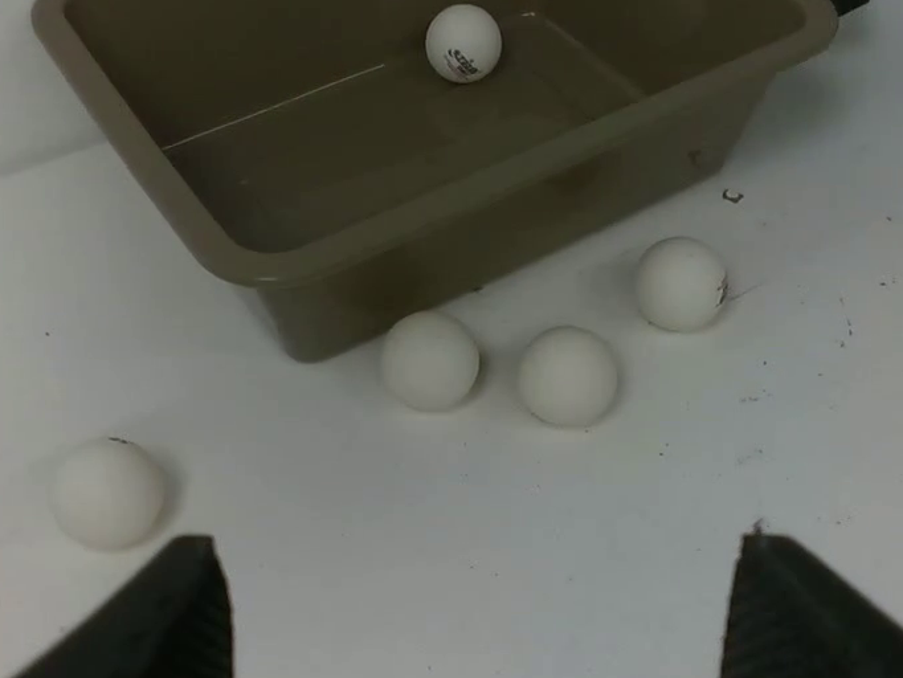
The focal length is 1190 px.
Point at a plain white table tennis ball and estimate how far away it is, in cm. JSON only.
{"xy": [462, 41], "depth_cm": 61.6}
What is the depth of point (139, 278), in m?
0.550
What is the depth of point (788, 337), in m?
0.539
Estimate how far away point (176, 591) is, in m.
0.101
